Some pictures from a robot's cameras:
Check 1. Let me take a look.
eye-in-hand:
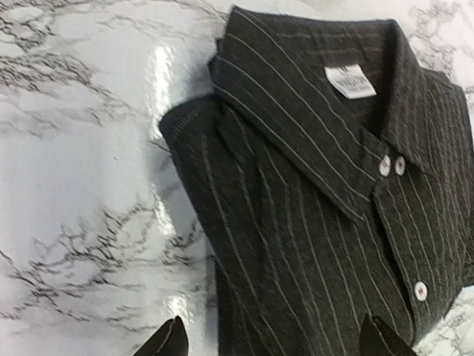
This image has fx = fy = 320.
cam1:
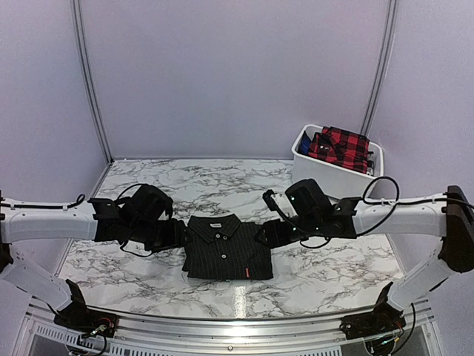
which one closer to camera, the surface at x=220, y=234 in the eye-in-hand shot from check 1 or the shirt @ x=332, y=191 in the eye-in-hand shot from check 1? the surface at x=220, y=234 in the eye-in-hand shot from check 1
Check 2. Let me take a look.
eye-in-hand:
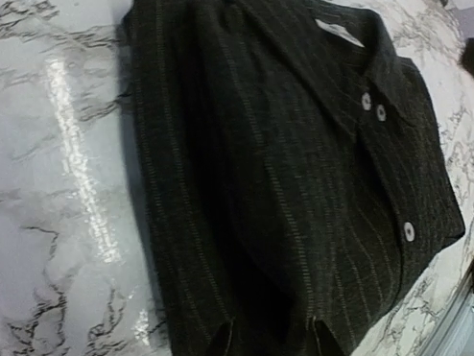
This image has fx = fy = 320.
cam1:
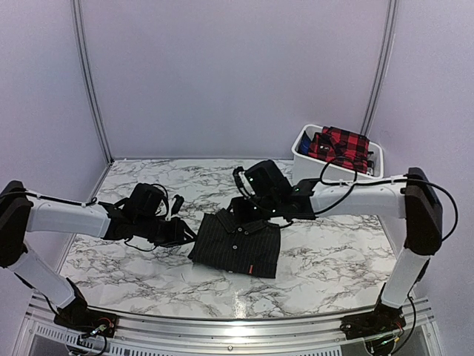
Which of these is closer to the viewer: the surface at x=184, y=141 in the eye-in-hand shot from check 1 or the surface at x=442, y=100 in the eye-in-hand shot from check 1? the surface at x=184, y=141 in the eye-in-hand shot from check 1
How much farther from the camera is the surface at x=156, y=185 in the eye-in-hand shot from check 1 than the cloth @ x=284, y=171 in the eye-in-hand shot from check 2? 0.048 m
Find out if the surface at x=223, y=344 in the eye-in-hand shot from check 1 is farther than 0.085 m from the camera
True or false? true
